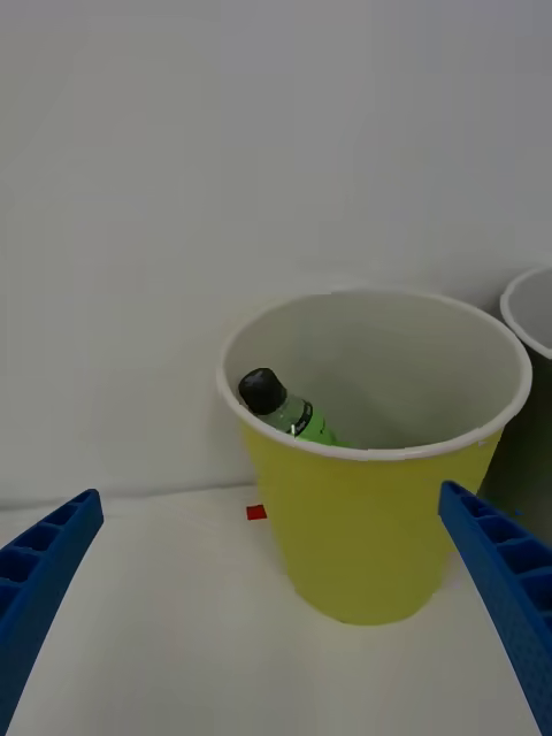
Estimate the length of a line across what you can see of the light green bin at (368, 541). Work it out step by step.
Physical size ≈ 25.7 cm
Edge pixels: (285, 565), (413, 294)
Apparent size = sqrt((413 - 285)^2 + (565 - 294)^2) = 300 px
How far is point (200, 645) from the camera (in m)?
0.381
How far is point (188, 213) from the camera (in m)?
0.360
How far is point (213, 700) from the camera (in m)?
0.346
